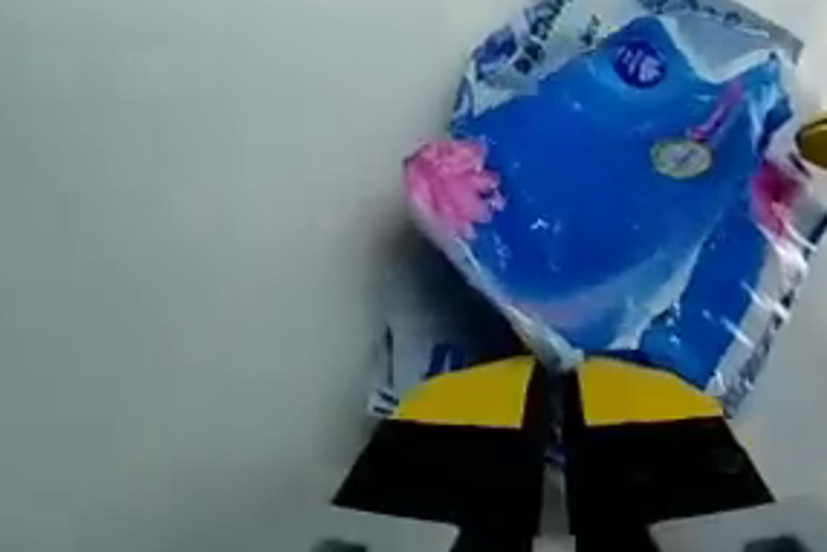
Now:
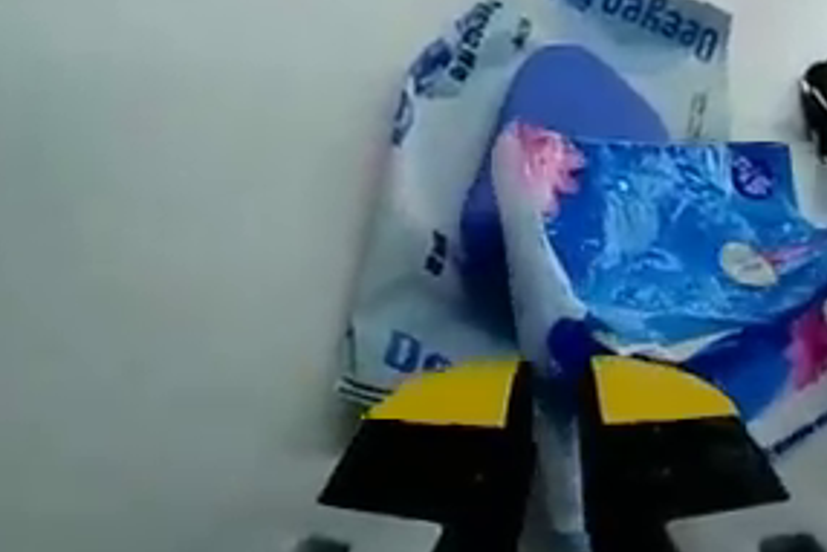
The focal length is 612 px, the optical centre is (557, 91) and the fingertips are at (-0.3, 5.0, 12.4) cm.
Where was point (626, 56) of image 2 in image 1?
[693, 68]
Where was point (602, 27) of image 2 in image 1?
[673, 35]
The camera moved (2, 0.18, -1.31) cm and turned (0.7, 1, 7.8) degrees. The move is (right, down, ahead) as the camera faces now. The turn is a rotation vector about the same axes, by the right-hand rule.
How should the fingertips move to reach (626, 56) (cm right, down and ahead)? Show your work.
Match in image 1: (693, 68)
Lens distortion: small
Without the rotation = (693, 68) rotated by (-0.7, -1, -7.8) degrees = (678, 58)
Parallax in x = 678 - 626 = 52 px
Pixels from centre = 678 - 557 = 121 px
Depth = (focal length * move right - pixels from centre * move ahead) / parallax = (612 * 2 - 121 * (-1.31)) / 52 = (1224 - (-158.51)) / 52 = 1382.51 / 52 = 26.6 cm
Right of the camera = (x - centre x) * depth / focal length = (626 - 557) * 26.6 / 612 = 3.0 cm
Down from the camera = (y - centre y) * depth / focal length = (56 - 91) * 26.6 / 612 = -1.5 cm
Offset = (right, down, depth) - fingertips = (3.0, -1.5, 26.6) - (-0.3, 5.0, 12.4) = (3.3, -6.5, 14.2) cm
Is that point where the fingertips would close? no
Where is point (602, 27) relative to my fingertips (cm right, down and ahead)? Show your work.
Match in image 1: (673, 35)
Lens distortion: small
Without the rotation = (673, 35) rotated by (-0.7, -1, -7.8) degrees = (654, 28)
Parallax in x = 654 - 602 = 52 px
Pixels from centre = 654 - 557 = 97 px
Depth = (focal length * move right - pixels from centre * move ahead) / parallax = (612 * 2 - 97 * (-1.31)) / 52 = (1224 - (-127.07)) / 52 = 1351.07 / 52 = 26.0 cm
Right of the camera = (x - centre x) * depth / focal length = (602 - 557) * 26.0 / 612 = 1.9 cm
Down from the camera = (y - centre y) * depth / focal length = (27 - 91) * 26.0 / 612 = -2.7 cm
Offset = (right, down, depth) - fingertips = (1.9, -2.7, 26.0) - (-0.3, 5.0, 12.4) = (2.2, -7.7, 13.6) cm
Is that point where the fingertips would close? no
